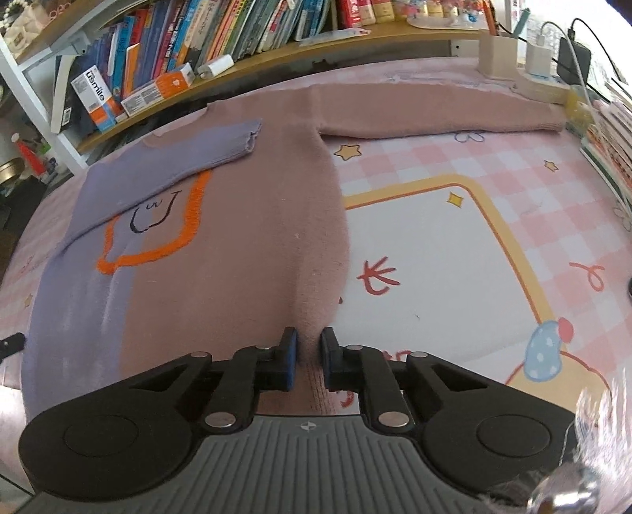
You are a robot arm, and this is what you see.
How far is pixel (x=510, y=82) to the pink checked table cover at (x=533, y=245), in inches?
About 11.9 inches, straight-line.
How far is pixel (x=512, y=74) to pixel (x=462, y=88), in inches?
About 4.4 inches, straight-line.
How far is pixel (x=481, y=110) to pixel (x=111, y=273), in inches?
About 16.2 inches, straight-line.
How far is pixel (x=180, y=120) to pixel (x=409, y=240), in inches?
About 16.8 inches, straight-line.
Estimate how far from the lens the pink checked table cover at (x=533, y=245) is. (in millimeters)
Its depth is about 158 millimeters.
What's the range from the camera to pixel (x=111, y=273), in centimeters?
Somewhere near 23.7 centimeters.
